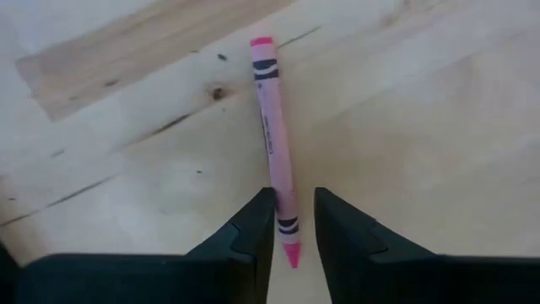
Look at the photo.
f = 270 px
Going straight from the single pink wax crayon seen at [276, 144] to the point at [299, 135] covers 0.4 in.
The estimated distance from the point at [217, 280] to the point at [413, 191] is 4.0 in.
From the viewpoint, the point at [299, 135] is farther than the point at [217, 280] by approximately 2.9 in.
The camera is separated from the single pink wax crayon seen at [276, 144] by 4.0 in.
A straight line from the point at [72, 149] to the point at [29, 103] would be 0.9 in long.
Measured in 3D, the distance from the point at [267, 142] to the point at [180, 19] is 2.1 in.
